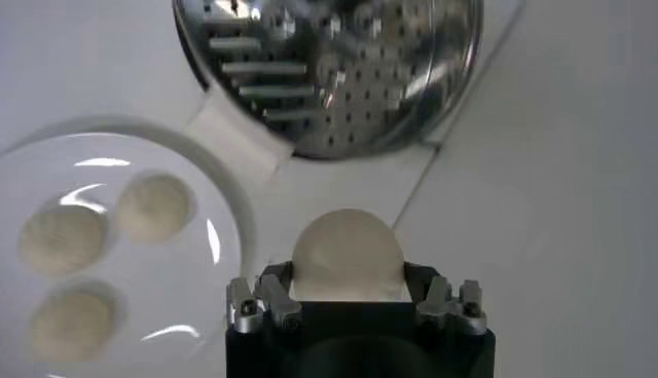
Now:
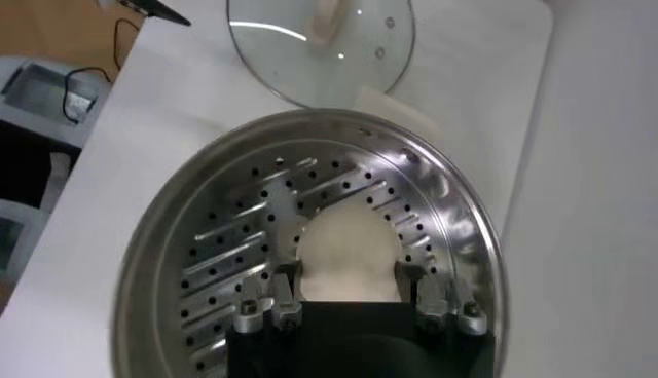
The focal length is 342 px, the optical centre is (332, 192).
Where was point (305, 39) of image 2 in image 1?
out of view
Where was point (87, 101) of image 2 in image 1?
out of view
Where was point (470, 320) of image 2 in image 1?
on the gripper
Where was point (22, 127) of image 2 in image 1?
out of view
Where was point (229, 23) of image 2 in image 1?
out of view
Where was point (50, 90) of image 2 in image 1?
out of view
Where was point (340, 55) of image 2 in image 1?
out of view
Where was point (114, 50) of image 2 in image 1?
out of view
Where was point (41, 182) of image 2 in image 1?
out of view
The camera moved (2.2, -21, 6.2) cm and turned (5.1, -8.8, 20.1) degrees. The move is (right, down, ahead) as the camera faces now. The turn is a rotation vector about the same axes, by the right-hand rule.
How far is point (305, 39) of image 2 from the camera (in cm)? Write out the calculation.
Match in image 1: out of view, so can't triangulate
Depth by eye ≈ 49.9 cm
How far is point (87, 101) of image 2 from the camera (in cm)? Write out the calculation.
Match in image 1: out of view, so can't triangulate
Depth by eye ≈ 89.4 cm
